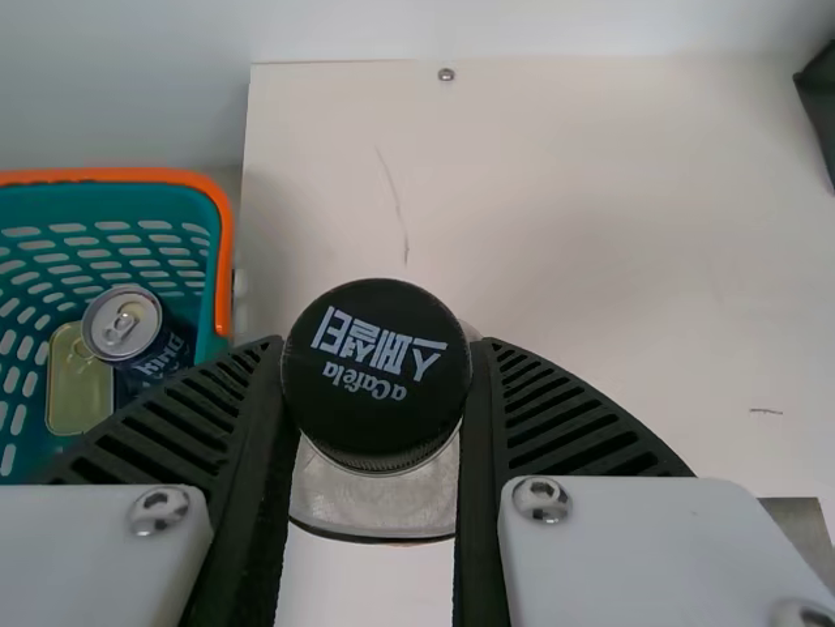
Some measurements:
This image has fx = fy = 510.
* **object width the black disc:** 0.04 m
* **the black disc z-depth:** 0.10 m
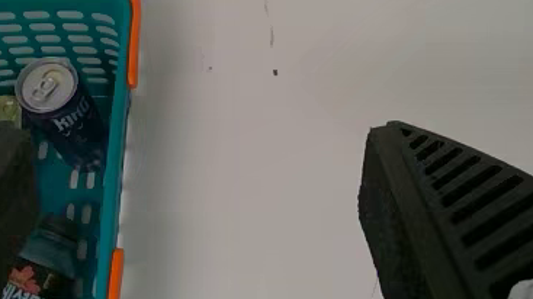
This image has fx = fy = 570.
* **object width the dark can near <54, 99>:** 0.05 m
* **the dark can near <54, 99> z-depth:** 0.49 m
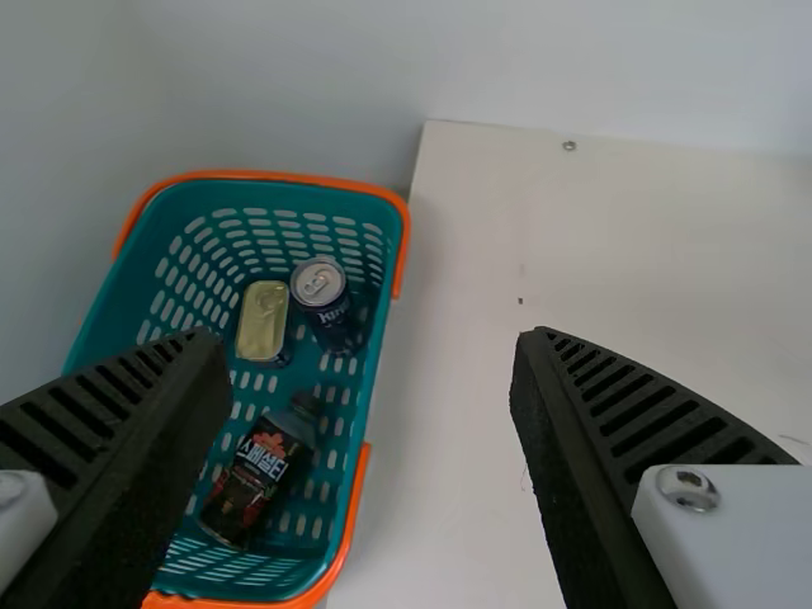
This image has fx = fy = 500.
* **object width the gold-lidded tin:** 0.06 m
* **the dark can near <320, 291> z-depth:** 0.49 m
